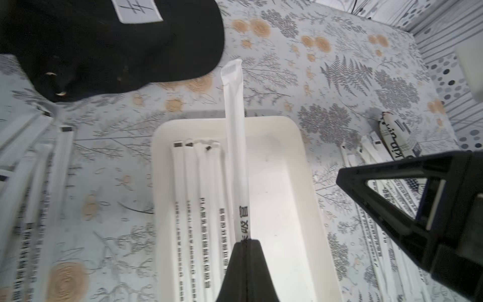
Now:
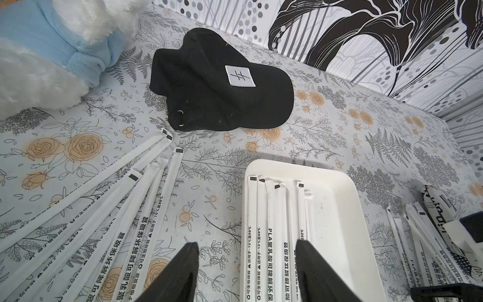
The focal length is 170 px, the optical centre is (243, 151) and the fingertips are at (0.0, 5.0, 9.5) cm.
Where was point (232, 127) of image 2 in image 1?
[139, 85]
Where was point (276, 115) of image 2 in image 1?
[200, 58]
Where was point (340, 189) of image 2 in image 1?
[284, 136]
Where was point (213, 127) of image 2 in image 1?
[112, 88]
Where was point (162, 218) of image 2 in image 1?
[57, 218]
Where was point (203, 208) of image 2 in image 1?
[115, 193]
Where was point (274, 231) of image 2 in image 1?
[207, 200]
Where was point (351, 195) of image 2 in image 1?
[294, 139]
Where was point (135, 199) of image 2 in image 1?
[8, 205]
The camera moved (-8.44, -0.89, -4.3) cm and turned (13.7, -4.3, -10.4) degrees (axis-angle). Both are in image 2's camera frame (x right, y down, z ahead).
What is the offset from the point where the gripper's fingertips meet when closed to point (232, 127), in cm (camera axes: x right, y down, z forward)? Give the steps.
Same point in image 1: (139, 85)
Lens distortion: small
Corrected for the turn = (139, 85) rotated by (-13.7, 4.3, 10.4) degrees = (171, 116)
Disparity in x = 171 - 232 = -61 px
Pixels from centre = 171 - 243 = -72 px
Depth = (focal length · move right - pixels from centre · move ahead) / disparity = (170 · (-8.44) - (-72) · (-4.3)) / (-61) = (-1434.8 - 309.6) / (-61) = -1744.4 / (-61) = 28.6 cm
Right of the camera ≈ -1.8 cm
Down from the camera ≈ -3.7 cm
Offset = (right, down, depth) - fingertips = (-1.8, -3.7, 28.6) - (0.0, 5.0, 9.5) = (-1.8, -8.7, 19.1) cm
Between the fingers? no
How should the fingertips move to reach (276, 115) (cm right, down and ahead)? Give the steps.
Same point in image 1: (200, 58)
Lens distortion: small
Corrected for the turn = (200, 58) rotated by (-13.7, 4.3, 10.4) degrees = (229, 102)
Disparity in x = 229 - 276 = -47 px
Pixels from centre = 229 - 243 = -14 px
Depth = (focal length · move right - pixels from centre · move ahead) / disparity = (170 · (-8.44) - (-14) · (-4.3)) / (-47) = (-1434.8 - 60.2) / (-47) = -1495 / (-47) = 31.8 cm
Right of the camera ≈ 6.1 cm
Down from the camera ≈ -6.3 cm
Offset = (right, down, depth) - fingertips = (6.1, -6.3, 31.8) - (0.0, 5.0, 9.5) = (6.1, -11.3, 22.3) cm
Between the fingers? no
